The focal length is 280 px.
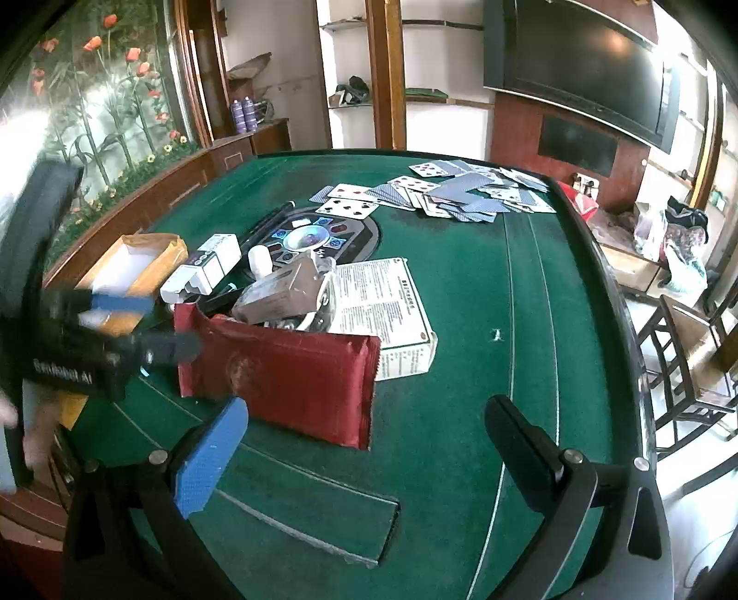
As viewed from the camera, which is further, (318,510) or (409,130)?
(409,130)

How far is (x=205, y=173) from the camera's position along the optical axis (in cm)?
122.2

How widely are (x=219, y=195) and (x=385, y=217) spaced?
1.354 ft

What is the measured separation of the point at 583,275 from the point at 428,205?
25.7 centimetres

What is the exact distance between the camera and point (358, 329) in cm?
21.1

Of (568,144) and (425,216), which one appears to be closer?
(425,216)

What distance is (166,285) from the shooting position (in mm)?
255

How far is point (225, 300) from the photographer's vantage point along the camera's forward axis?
11.20 inches

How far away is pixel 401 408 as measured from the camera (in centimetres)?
21.0

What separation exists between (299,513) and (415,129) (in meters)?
1.764

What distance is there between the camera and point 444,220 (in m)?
0.391

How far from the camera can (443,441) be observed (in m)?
0.189

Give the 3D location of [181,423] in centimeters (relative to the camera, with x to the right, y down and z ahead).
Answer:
(-16.7, 10.0, 20.4)

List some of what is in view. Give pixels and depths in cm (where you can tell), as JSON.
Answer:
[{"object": "white printed box", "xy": [388, 304], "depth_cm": 22.5}, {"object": "red foil packet", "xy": [286, 379], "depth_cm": 18.2}, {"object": "round game panel", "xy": [309, 235], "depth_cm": 38.4}, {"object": "wooden chair", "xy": [683, 360]}, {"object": "open yellow cardboard box", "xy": [129, 267], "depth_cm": 37.5}, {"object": "white carton", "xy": [203, 267], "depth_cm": 27.9}]

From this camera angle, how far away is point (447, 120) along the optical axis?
1.305 m

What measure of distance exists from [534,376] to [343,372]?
0.556 ft

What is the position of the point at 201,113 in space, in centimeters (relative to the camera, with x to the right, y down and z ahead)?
(-89.1, -107.3, 106.3)
